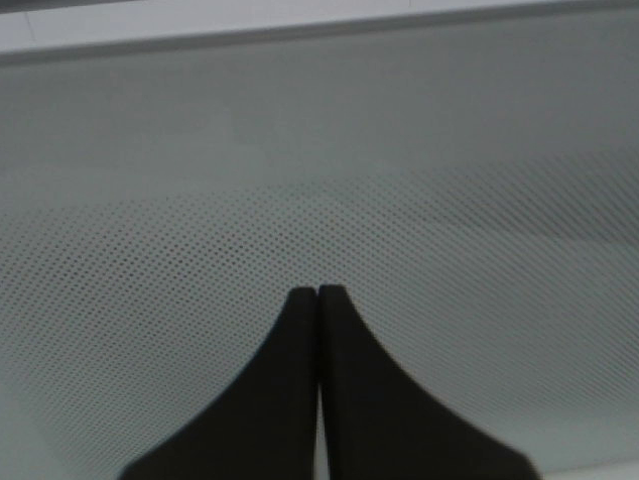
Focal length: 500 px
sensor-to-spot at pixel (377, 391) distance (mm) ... 76
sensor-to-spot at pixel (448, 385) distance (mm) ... 309
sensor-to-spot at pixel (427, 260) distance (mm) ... 271
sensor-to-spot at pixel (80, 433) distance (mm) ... 293
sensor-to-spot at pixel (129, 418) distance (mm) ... 293
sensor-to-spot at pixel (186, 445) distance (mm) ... 63
